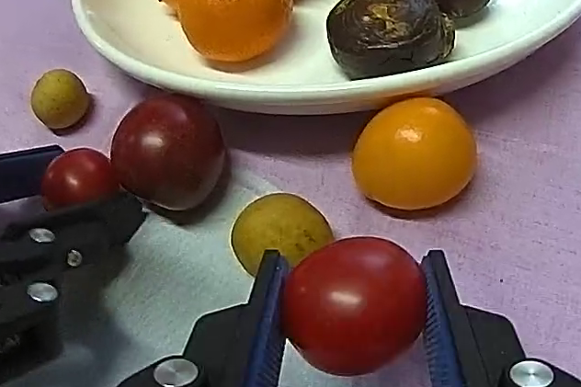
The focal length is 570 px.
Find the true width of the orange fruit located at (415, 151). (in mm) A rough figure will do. I'd put it at 38 mm.
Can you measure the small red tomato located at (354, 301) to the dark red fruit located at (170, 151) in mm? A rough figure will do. It comes to 92 mm.
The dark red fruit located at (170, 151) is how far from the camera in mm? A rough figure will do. 170 mm.
